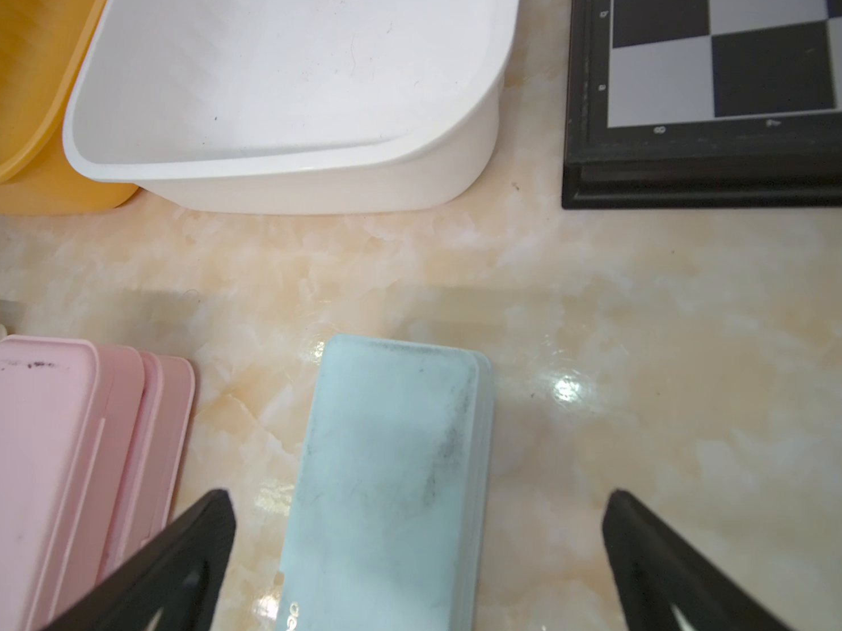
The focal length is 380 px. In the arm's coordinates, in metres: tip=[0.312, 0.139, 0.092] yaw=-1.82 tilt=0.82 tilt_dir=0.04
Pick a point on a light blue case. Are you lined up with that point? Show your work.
Light blue case: at (388, 445)
Where the gripper would land if lowered straight down: (450, 501)
Offset right in the image ≈ -0.023 m
Offset up in the image ≈ 0.016 m
Image right, in the arm's axes = (cos(yaw), sin(yaw)) = (cos(-1.82), sin(-1.82)) = (-0.247, -0.969)
Image up, in the arm's axes = (-sin(yaw), cos(yaw)) = (0.969, -0.247)
Move = offset right × image right + offset up × image up = -0.023 × (-0.247, -0.969) + 0.016 × (0.969, -0.247) = (0.021, 0.018) m
Goal = tip + move = (0.312, 0.139) + (0.021, 0.018) = (0.333, 0.157) m
Length of the move = √(0.021² + 0.018²) = 0.028 m
Lined up (within 0.02 m)? 0.028 ≥ 0.02, so no
